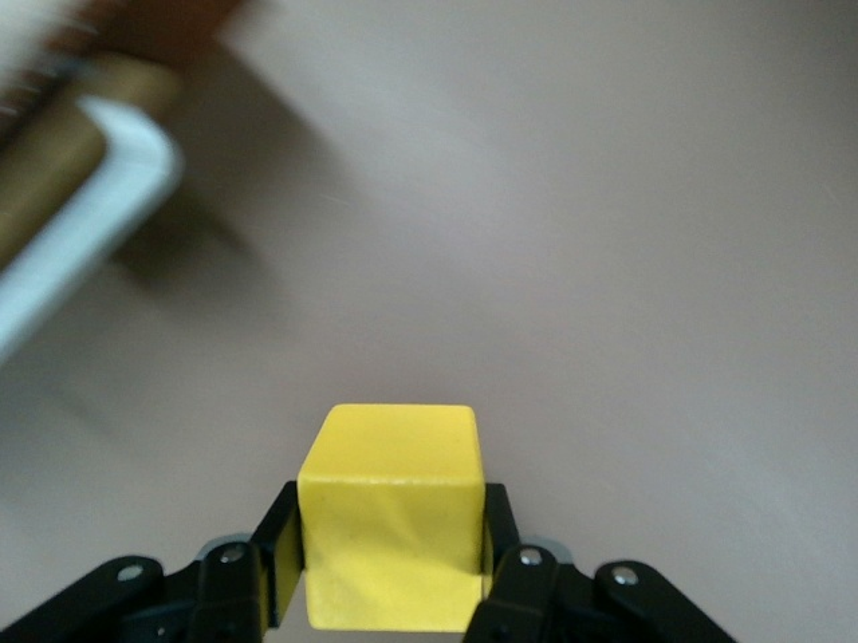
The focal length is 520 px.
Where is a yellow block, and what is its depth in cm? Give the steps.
Position in the image: (392, 482)
Edges: (301, 516), (482, 519)
Apparent span = √((482 − 301)² + (519 − 516)²) = 181 px
Physical span ≈ 4.8 cm
Distance from the camera = focal length × physical span ÷ apparent span = 520 × 4.8 ÷ 181 = 13.8 cm
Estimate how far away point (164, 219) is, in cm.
36.9
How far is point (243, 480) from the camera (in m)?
0.378
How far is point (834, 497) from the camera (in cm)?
37.1
